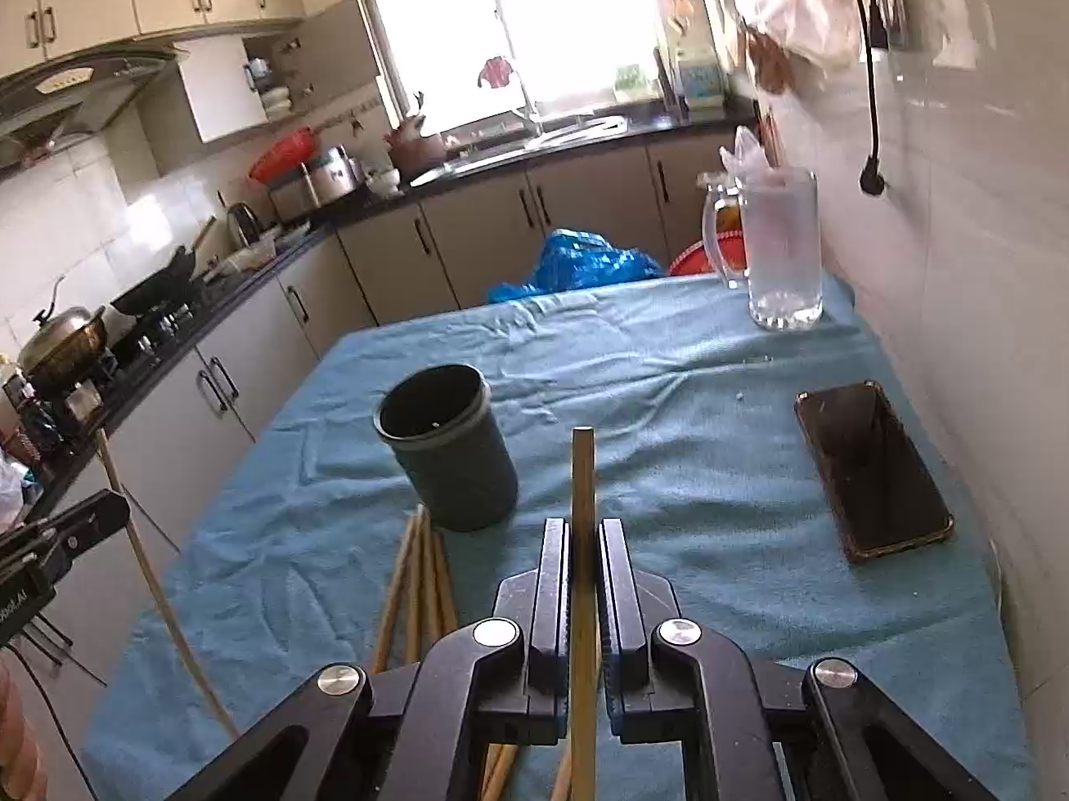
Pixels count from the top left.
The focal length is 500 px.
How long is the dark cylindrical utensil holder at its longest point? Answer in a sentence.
The longest visible dimension of the dark cylindrical utensil holder is 12.5 centimeters.

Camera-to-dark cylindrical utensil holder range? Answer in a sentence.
From the lens, the dark cylindrical utensil holder is about 33.4 centimeters away.

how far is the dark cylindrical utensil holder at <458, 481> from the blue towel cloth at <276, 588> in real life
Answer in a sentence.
The distance separating the blue towel cloth at <276, 588> and the dark cylindrical utensil holder at <458, 481> is roughly 20.1 centimeters.

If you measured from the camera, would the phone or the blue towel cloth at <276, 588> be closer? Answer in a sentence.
Of the blue towel cloth at <276, 588> and the phone, the one nearer the lens is the phone.

